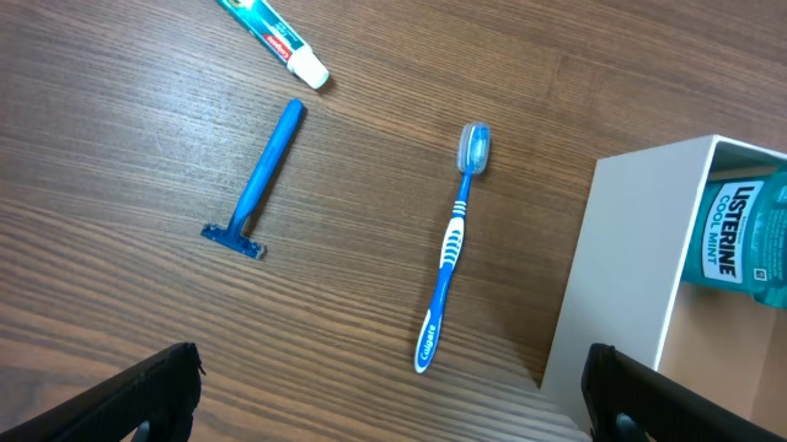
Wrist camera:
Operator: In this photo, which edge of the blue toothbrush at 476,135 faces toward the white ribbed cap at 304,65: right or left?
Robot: left
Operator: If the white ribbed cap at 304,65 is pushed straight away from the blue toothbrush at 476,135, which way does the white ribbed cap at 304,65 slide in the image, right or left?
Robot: left
